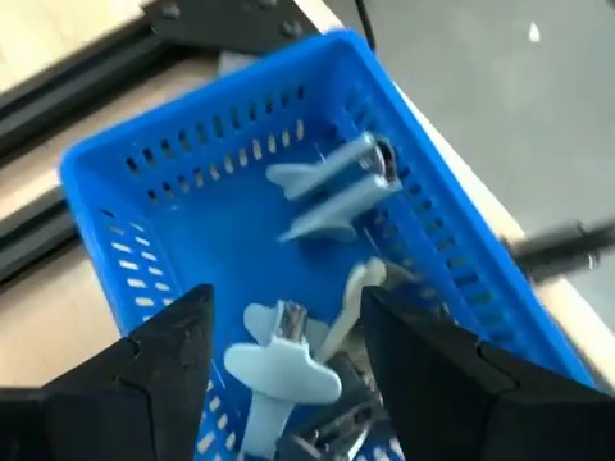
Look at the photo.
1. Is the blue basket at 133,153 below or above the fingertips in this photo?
above
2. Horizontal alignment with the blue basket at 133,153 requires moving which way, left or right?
left
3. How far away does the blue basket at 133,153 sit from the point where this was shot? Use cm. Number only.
14.9
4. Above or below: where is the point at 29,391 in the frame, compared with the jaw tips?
below
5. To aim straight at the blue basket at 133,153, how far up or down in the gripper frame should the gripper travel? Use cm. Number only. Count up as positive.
3.2
